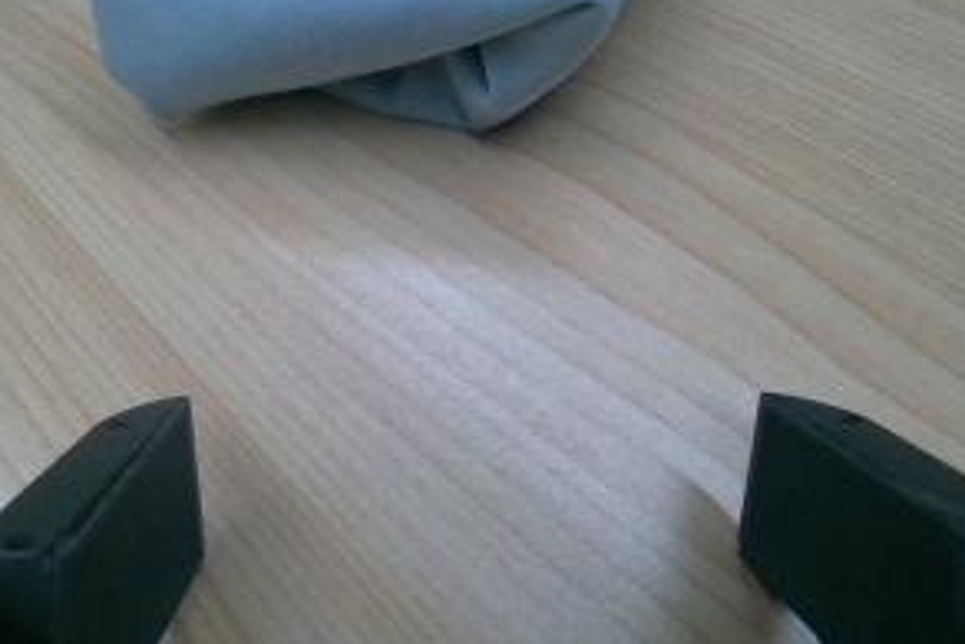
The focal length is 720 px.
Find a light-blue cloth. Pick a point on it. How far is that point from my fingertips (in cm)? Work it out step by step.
Where the fingertips would meet: pixel (462, 424), depth ≈ 11.2 cm
Light-blue cloth: pixel (457, 28), depth ≈ 11.3 cm
Forward = object depth - fingertip depth = 11.3 - 11.2 = 0.1 cm
Right of the fingertips ≈ -0.1 cm
Down from the fingertips ≈ -6.2 cm
Straight-line distance = sqrt(forward^2 + right^2 + down^2) = sqrt(0.1^2 + (-0.1)^2 + (-6.2)^2) = 6.2 cm
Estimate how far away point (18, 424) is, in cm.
11.0
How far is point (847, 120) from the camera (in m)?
0.14
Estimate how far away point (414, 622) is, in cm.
9.5
